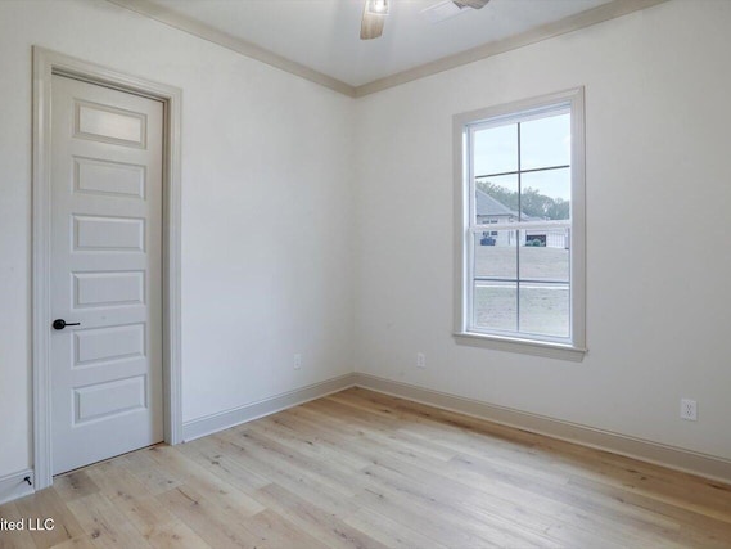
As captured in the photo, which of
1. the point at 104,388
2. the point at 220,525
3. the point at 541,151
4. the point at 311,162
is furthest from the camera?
the point at 311,162

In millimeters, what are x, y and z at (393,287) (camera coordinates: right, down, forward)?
(258, 118, 4148)

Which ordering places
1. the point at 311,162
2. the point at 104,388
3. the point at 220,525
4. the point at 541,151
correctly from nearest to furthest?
the point at 220,525
the point at 104,388
the point at 541,151
the point at 311,162

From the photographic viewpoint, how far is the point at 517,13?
3.04 meters

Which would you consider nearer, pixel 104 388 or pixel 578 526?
pixel 578 526

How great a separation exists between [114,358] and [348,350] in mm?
2167

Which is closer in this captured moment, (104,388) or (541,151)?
(104,388)

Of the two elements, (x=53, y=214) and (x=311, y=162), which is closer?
(x=53, y=214)

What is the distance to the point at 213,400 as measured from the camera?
10.8ft

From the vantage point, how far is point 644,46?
284 centimetres

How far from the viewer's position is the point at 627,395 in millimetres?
2945

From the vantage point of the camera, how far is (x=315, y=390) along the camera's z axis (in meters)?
4.08

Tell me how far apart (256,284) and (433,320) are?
1522 millimetres

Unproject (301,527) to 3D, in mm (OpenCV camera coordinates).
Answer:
(-308, 1208, 2145)

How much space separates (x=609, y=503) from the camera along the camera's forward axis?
237cm

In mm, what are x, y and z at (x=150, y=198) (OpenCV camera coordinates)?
(-1428, -504, 2964)

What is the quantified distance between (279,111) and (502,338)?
2551 mm

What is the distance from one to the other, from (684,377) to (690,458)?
475 mm

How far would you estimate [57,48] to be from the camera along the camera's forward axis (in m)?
2.48

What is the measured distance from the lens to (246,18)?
306 cm

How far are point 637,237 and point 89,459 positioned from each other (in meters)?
3.68

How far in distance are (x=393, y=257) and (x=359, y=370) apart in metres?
1.19

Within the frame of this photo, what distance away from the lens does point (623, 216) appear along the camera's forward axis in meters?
2.94
